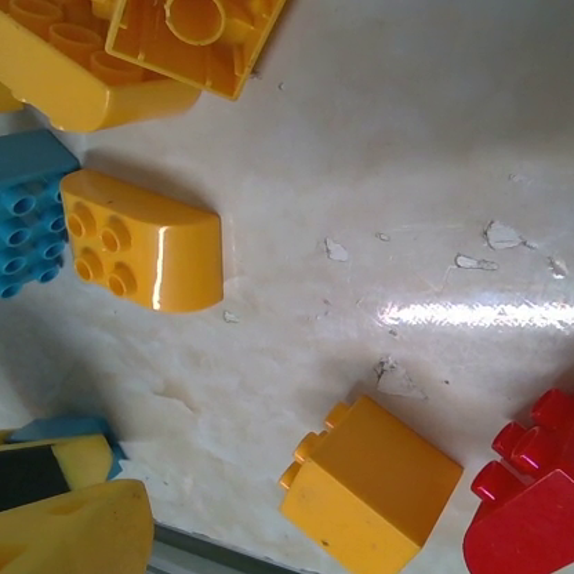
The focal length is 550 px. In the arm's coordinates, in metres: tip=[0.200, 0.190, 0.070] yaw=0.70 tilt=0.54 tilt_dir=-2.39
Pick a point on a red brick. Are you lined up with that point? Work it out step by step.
Red brick: at (555, 482)
Where the gripper would land: (487, 342)
Offset right in the picture ≈ 0.026 m
Offset up in the picture ≈ -0.009 m
Picture right, in the arm's axes = (cos(yaw), sin(yaw)) = (cos(0.70), sin(0.70)) = (0.765, 0.644)
Picture up, in the arm's axes = (-sin(yaw), cos(yaw)) = (-0.644, 0.765)
Move = offset right * picture right + offset up * picture up = 0.026 * (0.765, 0.644) + (-0.009) * (-0.644, 0.765) = (0.026, 0.010) m
Target = tip + move = (0.200, 0.190) + (0.026, 0.010) = (0.226, 0.200) m
Distance to move = sqrt(0.026^2 + 0.010^2) = 0.028 m
Lined up (within 0.02 m)? 0.028 >= 0.02, so no
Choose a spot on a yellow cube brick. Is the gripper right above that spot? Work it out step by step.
Yellow cube brick: at (367, 489)
Where the gripper would land: (487, 342)
Offset right in the picture ≈ -0.020 m
Offset up in the picture ≈ -0.038 m
Picture right, in the arm's axes = (cos(yaw), sin(yaw)) = (cos(0.70), sin(0.70)) = (0.765, 0.644)
Picture up, in the arm's axes = (-sin(yaw), cos(yaw)) = (-0.644, 0.765)
Move = offset right * picture right + offset up * picture up = -0.020 * (0.765, 0.644) + (-0.038) * (-0.644, 0.765) = (0.009, -0.042) m
Target = tip + move = (0.200, 0.190) + (0.009, -0.042) = (0.209, 0.148) m
Distance to move = sqrt(0.009^2 + (-0.042)^2) = 0.043 m
Lined up (within 0.02 m)? 0.043 >= 0.02, so no
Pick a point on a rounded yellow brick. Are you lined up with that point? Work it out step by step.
Rounded yellow brick: at (141, 240)
Where the gripper would land: (487, 342)
Offset right in the picture ≈ -0.102 m
Offset up in the picture ≈ 0.015 m
Picture right, in the arm's axes = (cos(yaw), sin(yaw)) = (cos(0.70), sin(0.70)) = (0.765, 0.644)
Picture up, in the arm's axes = (-sin(yaw), cos(yaw)) = (-0.644, 0.765)
Move = offset right * picture right + offset up * picture up = -0.102 * (0.765, 0.644) + 0.015 * (-0.644, 0.765) = (-0.088, -0.054) m
Target = tip + move = (0.200, 0.190) + (-0.088, -0.054) = (0.112, 0.136) m
Distance to move = sqrt((-0.088)^2 + (-0.054)^2) = 0.103 m
Lined up (within 0.02 m)? 0.103 >= 0.02, so no
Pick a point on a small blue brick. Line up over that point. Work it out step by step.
Small blue brick: at (10, 213)
Where the gripper would land: (487, 342)
Offset right in the picture ≈ -0.163 m
Offset up in the picture ≈ 0.017 m
Picture right, in the arm's axes = (cos(yaw), sin(yaw)) = (cos(0.70), sin(0.70)) = (0.765, 0.644)
Picture up, in the arm's axes = (-sin(yaw), cos(yaw)) = (-0.644, 0.765)
Move = offset right * picture right + offset up * picture up = -0.163 * (0.765, 0.644) + 0.017 * (-0.644, 0.765) = (-0.136, -0.092) m
Target = tip + move = (0.200, 0.190) + (-0.136, -0.092) = (0.064, 0.098) m
Distance to move = sqrt((-0.136)^2 + (-0.092)^2) = 0.164 m
Already lined up (within 0.02 m)? 0.164 >= 0.02, so no
